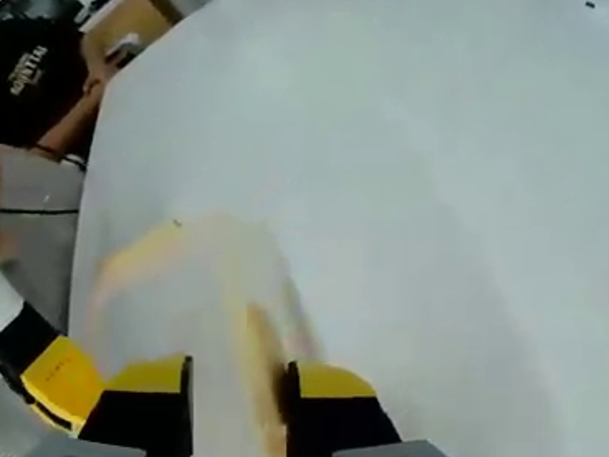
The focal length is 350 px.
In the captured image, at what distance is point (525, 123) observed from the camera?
187 millimetres

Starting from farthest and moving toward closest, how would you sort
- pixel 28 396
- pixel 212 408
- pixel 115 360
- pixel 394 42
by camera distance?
pixel 394 42 → pixel 115 360 → pixel 212 408 → pixel 28 396

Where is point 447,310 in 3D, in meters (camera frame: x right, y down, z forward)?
(0.074, 0.041, 0.165)

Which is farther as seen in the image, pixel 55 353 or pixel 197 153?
pixel 197 153

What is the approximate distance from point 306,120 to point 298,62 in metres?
0.085

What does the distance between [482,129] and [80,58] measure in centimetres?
102.8

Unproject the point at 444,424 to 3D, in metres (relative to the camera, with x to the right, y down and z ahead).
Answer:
(0.071, 0.092, 0.139)

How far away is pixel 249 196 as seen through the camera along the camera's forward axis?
0.256 m

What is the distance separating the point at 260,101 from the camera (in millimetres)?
305

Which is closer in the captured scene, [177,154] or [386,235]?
[386,235]

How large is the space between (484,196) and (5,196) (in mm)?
478

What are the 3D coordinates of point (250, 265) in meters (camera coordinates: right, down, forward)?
(-0.035, 0.024, 0.227)

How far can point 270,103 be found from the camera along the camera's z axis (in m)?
0.297

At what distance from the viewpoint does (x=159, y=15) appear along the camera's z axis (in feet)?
4.950

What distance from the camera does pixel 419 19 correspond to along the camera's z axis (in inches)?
10.66

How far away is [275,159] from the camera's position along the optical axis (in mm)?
262

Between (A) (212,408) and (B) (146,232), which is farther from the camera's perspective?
(B) (146,232)

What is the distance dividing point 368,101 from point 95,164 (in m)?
0.367

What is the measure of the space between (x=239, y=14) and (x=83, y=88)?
54.9 cm

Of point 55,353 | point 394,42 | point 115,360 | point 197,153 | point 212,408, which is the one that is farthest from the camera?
point 197,153

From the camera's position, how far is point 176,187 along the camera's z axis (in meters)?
0.299

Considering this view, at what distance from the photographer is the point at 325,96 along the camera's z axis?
27.3cm

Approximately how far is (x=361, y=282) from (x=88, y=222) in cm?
31.7
